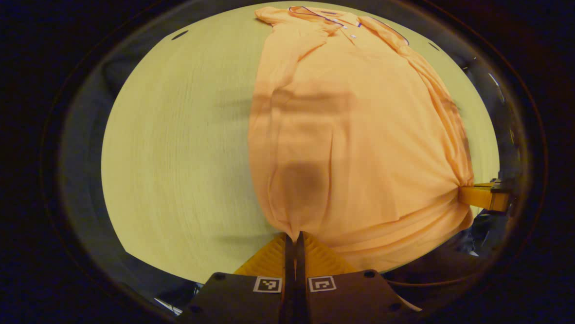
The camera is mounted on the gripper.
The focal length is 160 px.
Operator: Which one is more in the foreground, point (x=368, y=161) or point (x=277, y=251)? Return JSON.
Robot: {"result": "point (x=277, y=251)"}
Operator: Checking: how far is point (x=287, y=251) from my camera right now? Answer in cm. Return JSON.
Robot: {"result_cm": 10.5}
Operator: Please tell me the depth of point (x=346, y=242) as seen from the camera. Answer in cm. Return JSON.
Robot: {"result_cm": 15.4}
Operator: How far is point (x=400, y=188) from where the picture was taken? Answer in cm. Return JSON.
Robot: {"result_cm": 15.5}
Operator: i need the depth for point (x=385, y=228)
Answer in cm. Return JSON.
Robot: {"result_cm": 15.4}
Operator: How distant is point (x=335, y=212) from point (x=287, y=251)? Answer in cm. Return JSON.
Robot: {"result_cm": 7.1}
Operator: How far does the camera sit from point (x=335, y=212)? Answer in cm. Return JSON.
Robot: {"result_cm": 14.9}
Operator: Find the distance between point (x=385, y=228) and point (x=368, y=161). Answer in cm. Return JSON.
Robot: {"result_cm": 10.3}
